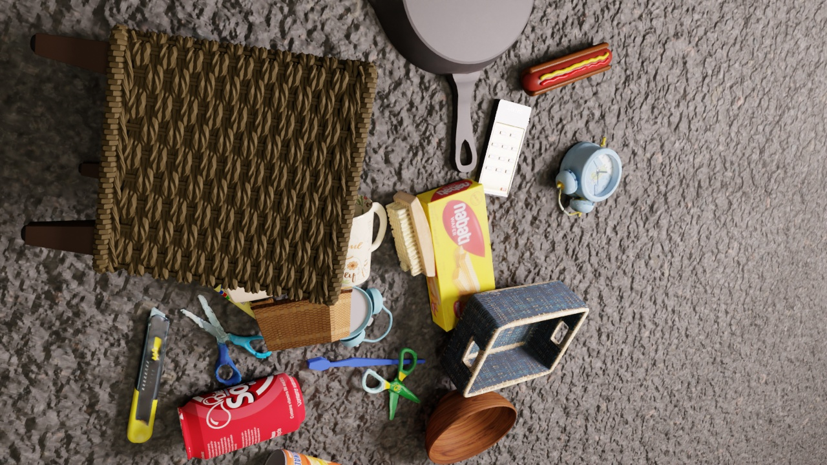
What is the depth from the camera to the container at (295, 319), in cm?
70.7
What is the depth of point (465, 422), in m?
0.868
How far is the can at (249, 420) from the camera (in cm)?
73.6
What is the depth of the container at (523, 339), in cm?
87.0
